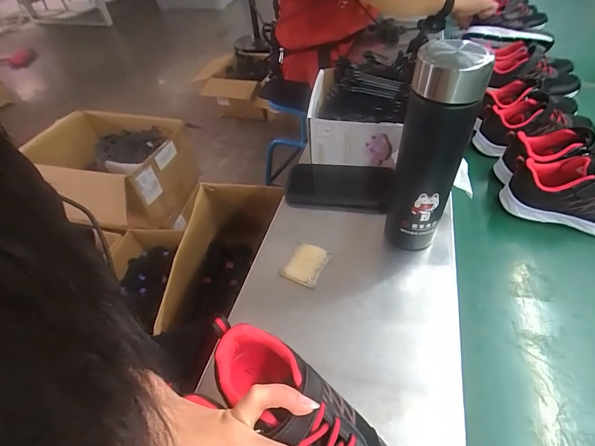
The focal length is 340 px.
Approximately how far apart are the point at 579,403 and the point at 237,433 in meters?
0.32

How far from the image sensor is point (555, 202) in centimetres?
42.5

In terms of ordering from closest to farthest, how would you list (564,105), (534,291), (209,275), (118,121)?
1. (534,291)
2. (564,105)
3. (209,275)
4. (118,121)

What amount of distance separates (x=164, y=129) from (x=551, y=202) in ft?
3.82

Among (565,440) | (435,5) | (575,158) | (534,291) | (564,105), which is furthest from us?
(435,5)

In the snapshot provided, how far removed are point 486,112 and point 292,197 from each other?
35.2 cm

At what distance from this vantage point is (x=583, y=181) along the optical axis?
405 millimetres

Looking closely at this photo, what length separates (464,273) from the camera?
15.90 inches

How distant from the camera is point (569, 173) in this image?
0.44m

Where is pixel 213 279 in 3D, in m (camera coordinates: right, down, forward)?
(-0.221, 0.149, 0.902)

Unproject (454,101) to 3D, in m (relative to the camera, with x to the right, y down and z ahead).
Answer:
(0.132, -0.102, 0.277)

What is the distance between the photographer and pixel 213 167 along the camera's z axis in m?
1.72

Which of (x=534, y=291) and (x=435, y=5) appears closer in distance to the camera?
(x=534, y=291)

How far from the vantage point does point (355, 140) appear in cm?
48.1

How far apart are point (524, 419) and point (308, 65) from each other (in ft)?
3.03

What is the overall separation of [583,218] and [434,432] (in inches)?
13.69

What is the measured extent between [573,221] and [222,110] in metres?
2.04

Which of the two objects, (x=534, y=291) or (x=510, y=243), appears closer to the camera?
(x=534, y=291)

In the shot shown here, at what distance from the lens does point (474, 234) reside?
45.9 cm

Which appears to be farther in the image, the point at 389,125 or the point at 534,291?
the point at 389,125

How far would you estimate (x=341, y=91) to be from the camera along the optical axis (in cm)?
49.0

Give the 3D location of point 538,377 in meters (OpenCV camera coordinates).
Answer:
(0.238, 0.154, 0.321)

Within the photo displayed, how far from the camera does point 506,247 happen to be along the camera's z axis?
442 millimetres
